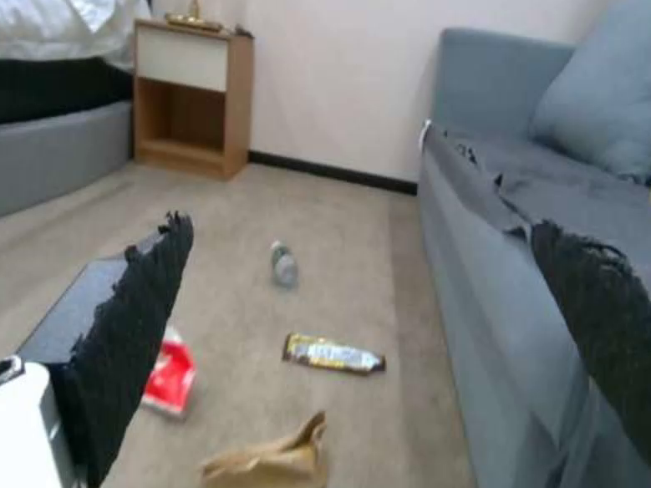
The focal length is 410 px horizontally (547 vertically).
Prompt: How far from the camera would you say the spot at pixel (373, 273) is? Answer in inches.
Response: Somewhere near 47.2 inches.

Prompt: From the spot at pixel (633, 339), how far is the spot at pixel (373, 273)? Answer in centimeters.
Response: They're about 111.7 centimeters apart.

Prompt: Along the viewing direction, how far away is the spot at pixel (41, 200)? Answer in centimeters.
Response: I'd say 122.9 centimeters.

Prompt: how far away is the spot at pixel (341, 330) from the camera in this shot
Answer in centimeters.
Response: 93.2 centimeters, roughly.

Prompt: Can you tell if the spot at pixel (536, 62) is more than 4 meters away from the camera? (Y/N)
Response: N

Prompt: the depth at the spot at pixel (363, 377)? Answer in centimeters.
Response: Around 80.8 centimeters.

